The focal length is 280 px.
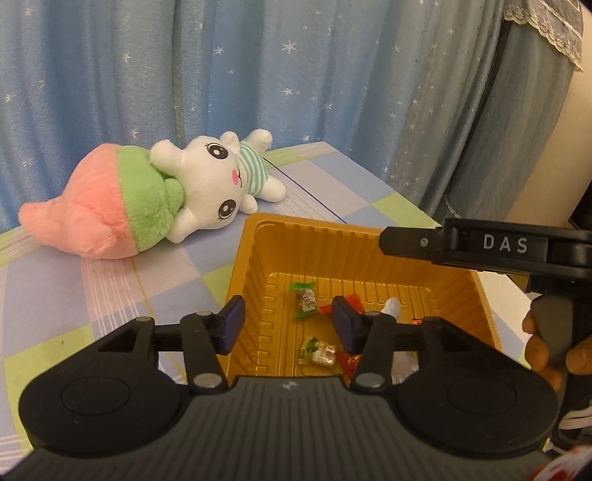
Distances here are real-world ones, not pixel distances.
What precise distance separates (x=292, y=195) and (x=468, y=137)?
3.579 ft

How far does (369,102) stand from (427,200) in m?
0.750

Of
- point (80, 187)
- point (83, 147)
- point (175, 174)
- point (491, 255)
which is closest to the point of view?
point (491, 255)

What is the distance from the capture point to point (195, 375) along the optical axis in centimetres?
6.3

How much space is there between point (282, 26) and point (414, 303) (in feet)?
1.799

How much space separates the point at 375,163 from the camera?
34.41 inches

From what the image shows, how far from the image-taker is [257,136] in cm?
38.6

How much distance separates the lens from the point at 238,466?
36 millimetres

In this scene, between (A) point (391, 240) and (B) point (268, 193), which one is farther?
(B) point (268, 193)

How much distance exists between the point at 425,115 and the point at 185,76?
39.03 inches

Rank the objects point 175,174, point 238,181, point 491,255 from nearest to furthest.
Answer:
point 491,255 < point 175,174 < point 238,181

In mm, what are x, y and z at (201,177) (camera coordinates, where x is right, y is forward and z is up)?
(-112, 310, 75)

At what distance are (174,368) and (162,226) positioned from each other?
15.6 centimetres

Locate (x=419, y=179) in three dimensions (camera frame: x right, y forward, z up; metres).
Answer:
(0.592, 1.209, 0.289)

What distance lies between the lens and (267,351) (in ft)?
0.845

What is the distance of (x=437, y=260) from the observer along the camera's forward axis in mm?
133

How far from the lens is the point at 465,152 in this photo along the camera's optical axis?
1.093 meters

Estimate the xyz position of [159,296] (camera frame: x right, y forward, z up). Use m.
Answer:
(-0.155, 0.284, -0.064)

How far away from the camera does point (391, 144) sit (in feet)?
2.666

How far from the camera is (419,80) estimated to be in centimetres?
89.8

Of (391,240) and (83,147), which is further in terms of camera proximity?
(83,147)

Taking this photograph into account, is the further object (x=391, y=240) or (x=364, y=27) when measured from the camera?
(x=364, y=27)

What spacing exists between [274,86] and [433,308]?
20.27 inches
